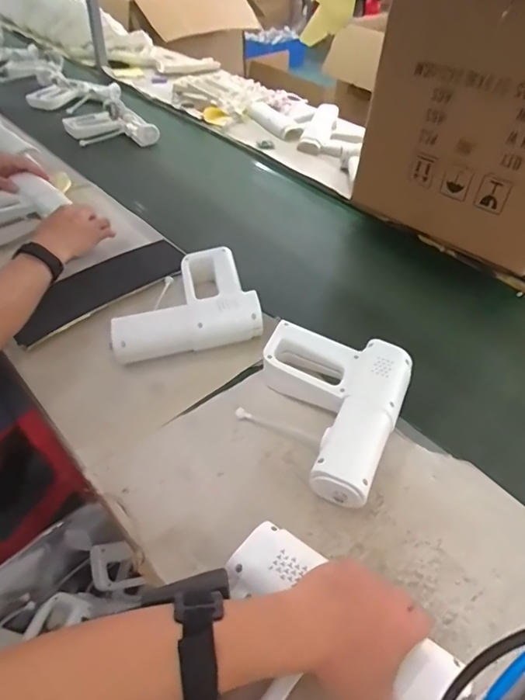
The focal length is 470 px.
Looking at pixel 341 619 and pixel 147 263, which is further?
pixel 147 263

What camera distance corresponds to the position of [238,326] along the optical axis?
26.29 inches

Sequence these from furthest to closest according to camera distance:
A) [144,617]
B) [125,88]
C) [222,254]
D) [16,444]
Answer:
[125,88] → [16,444] → [222,254] → [144,617]

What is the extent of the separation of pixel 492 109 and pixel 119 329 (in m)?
0.64

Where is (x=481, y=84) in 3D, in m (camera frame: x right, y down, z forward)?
(0.331, -0.402, 0.713)

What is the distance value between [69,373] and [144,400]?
0.13m

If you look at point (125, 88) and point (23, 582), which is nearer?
point (23, 582)

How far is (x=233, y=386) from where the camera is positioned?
0.65m

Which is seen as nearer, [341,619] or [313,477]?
[341,619]

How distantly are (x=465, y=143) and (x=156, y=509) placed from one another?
71.5 cm

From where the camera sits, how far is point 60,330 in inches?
27.97

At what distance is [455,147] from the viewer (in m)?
0.77

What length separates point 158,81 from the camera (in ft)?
5.58

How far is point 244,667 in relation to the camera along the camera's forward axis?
0.33 m

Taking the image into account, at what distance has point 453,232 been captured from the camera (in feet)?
2.67

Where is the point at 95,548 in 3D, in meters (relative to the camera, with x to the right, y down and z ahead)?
(-0.328, 0.391, 0.927)

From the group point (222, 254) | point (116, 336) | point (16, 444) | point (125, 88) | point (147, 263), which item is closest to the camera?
point (116, 336)

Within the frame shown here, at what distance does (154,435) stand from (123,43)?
1995 mm

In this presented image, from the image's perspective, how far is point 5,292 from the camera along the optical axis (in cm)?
62.1

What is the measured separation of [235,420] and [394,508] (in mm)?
216

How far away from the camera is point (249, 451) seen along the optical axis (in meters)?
0.57

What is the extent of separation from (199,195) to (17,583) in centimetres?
122.5

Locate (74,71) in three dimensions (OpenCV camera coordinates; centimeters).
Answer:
(-70.3, -104.2, 175.8)
